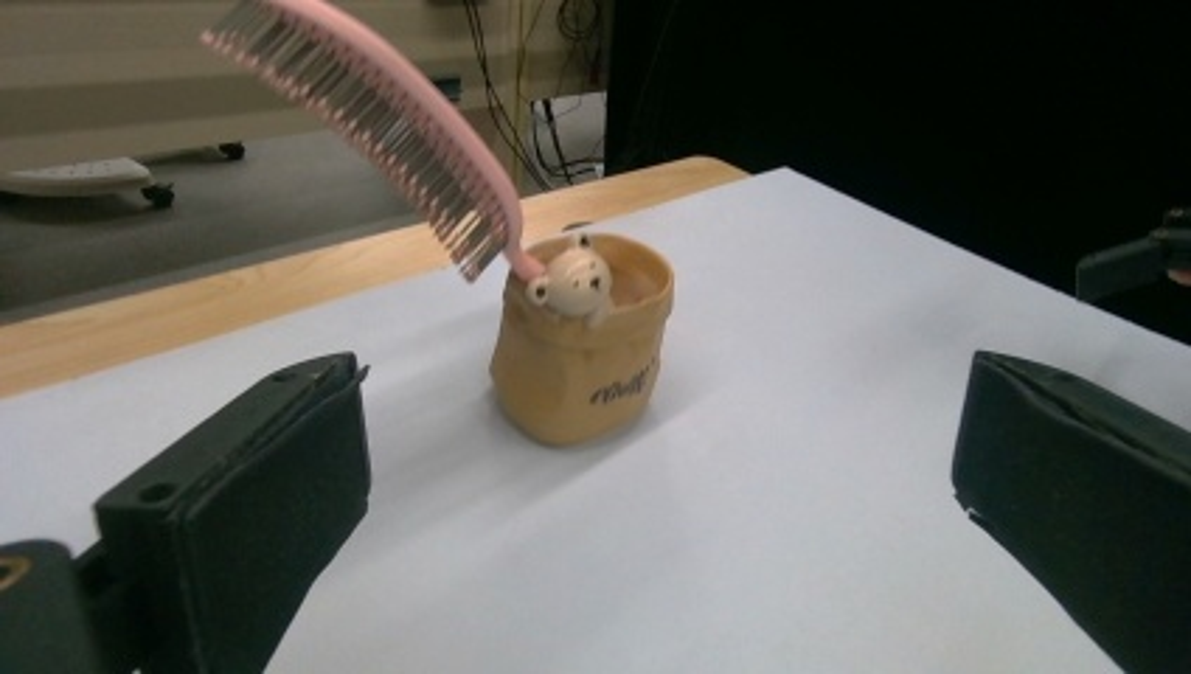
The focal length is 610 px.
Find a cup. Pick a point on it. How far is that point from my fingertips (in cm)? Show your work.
Where the fingertips would meet: pixel (648, 377), depth ≈ 11.4 cm
Cup: pixel (585, 366), depth ≈ 26.5 cm
Forward = object depth - fingertip depth = 26.5 - 11.4 = 15.1 cm
Right of the fingertips ≈ -1.4 cm
Down from the fingertips ≈ 0.5 cm
Distance = sqrt(forward^2 + right^2 + down^2) = sqrt(15.1^2 + (-1.4)^2 + 0.5^2) = 15.2 cm
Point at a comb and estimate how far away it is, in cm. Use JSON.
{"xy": [377, 122], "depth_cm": 19.3}
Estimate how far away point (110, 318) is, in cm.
35.7
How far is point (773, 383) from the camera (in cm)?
35.4
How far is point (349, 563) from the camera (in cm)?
23.6
